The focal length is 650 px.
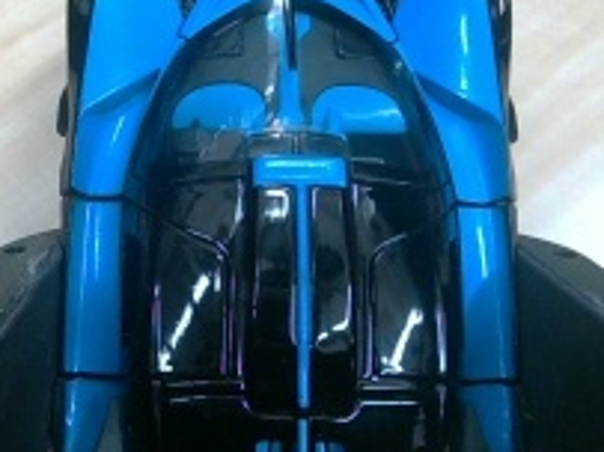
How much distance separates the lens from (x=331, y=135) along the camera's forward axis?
0.270ft

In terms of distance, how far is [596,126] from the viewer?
162 mm

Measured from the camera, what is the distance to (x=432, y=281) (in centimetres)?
8.1

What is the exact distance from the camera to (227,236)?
7.7cm

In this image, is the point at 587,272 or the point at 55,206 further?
the point at 55,206

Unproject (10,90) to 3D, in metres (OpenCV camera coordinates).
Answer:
(-0.072, -0.033, 0.152)

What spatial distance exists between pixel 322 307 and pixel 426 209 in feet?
0.064

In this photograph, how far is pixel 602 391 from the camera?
0.073 m

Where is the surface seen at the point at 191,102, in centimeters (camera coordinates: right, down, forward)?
(-1.4, -1.6, 8.2)

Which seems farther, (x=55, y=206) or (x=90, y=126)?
(x=55, y=206)

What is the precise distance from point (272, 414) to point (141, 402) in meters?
0.016

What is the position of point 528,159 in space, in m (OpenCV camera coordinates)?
(0.052, -0.015, 0.158)

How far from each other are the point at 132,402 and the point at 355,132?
0.043 metres

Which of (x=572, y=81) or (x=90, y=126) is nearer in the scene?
(x=90, y=126)

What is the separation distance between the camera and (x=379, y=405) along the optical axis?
75 millimetres

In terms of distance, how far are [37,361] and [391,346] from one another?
42 mm

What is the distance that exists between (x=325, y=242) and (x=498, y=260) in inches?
0.95

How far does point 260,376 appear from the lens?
0.073m

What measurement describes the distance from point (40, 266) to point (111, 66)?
0.028 m

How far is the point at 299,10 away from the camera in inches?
3.43

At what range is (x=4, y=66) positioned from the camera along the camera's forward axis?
0.154m
